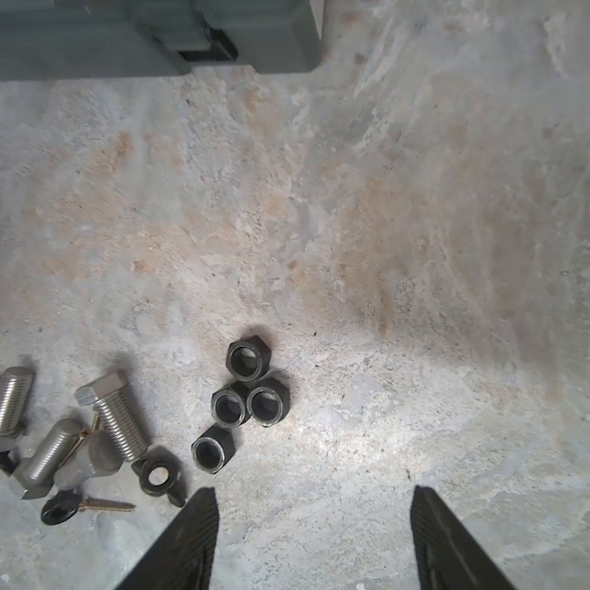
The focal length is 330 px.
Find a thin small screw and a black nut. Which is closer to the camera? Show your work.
Thin small screw: at (88, 505), depth ≈ 22.4 cm
Black nut: at (249, 353), depth ≈ 18.5 cm
Depths: 18.5 < 22.4
Closer: black nut
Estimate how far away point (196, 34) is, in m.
0.130
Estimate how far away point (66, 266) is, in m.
0.206
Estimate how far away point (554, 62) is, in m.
0.136
